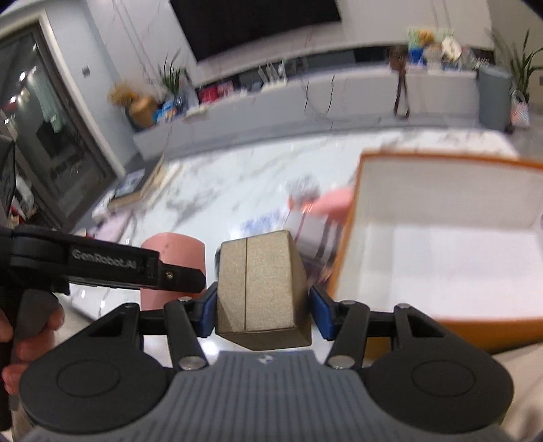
Find the depth of the spot at pixel (239, 312). Reply in plain English.
Answer:
In this image, the depth of the spot at pixel (239, 312) is roughly 11.7 centimeters.
Let me know the depth of the spot at pixel (219, 157). Reply in plain English.
Answer:
Measured from the camera, the spot at pixel (219, 157) is 71.2 centimeters away.
depth of the spot at pixel (298, 214)
Reply in plain English.
Answer:
Relative to the camera, the spot at pixel (298, 214) sits at a depth of 32.2 centimeters.
